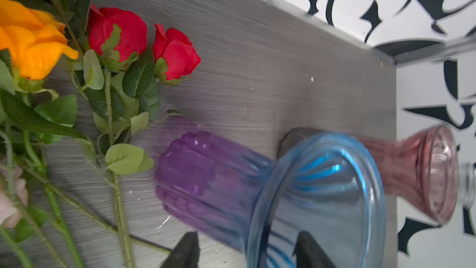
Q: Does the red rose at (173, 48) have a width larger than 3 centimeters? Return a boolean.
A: True
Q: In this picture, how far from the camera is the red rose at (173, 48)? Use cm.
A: About 22.1 centimeters
